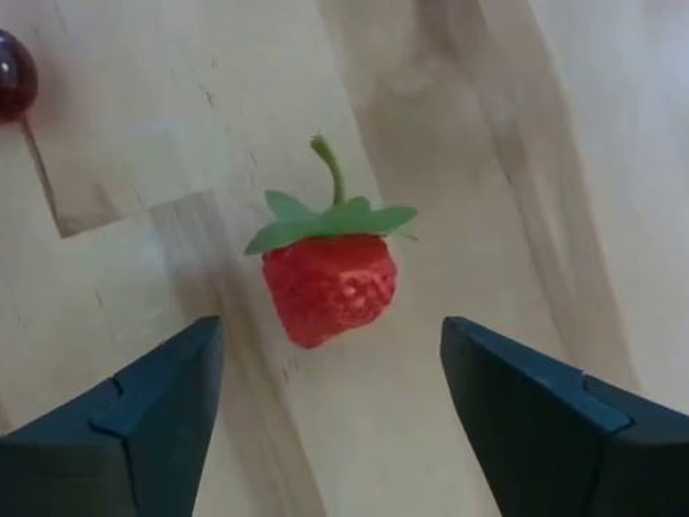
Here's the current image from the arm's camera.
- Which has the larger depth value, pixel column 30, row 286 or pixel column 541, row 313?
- Pixel column 541, row 313 is the more distant one.
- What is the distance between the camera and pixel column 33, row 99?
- 0.111 meters, roughly.
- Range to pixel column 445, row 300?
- I'd say 0.138 meters.
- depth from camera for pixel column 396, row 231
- It's 0.135 meters away.
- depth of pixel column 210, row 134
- I'd estimate 0.126 meters.
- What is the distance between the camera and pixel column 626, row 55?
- Somewhere near 0.143 meters.
